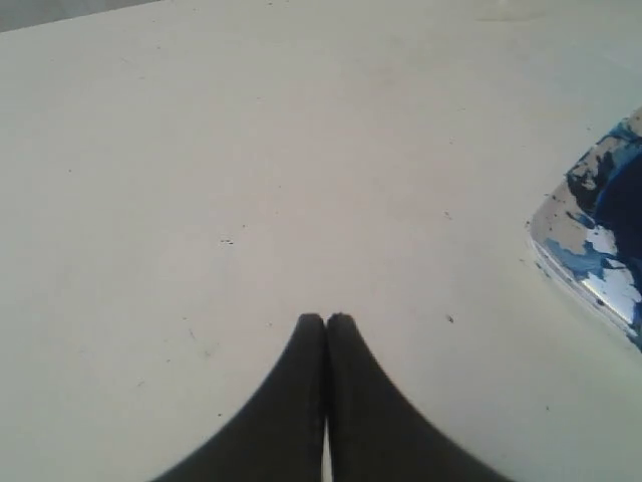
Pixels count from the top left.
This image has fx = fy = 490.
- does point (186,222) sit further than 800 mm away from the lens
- no
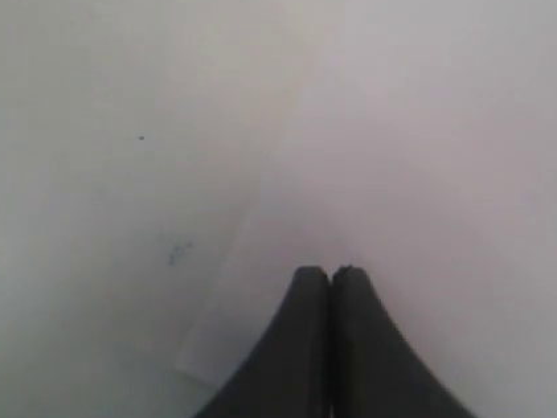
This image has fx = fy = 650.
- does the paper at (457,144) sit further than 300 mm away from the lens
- no
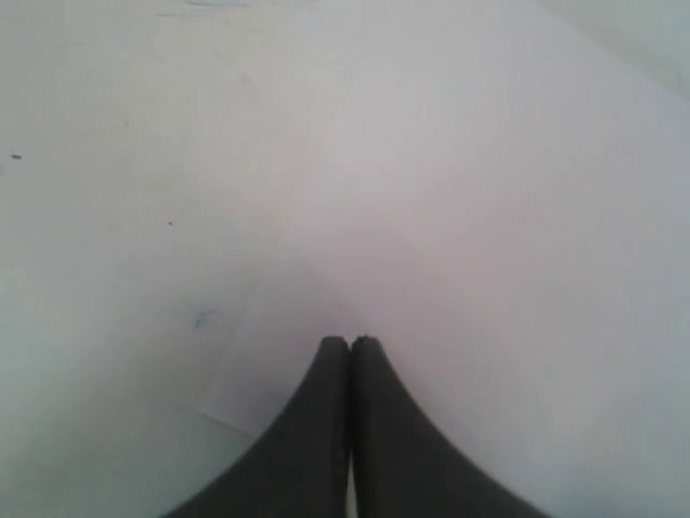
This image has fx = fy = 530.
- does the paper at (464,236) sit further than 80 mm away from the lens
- yes
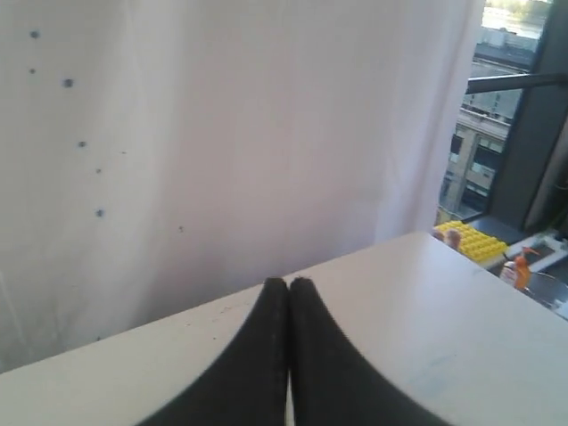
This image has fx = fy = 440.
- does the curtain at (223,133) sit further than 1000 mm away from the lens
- no
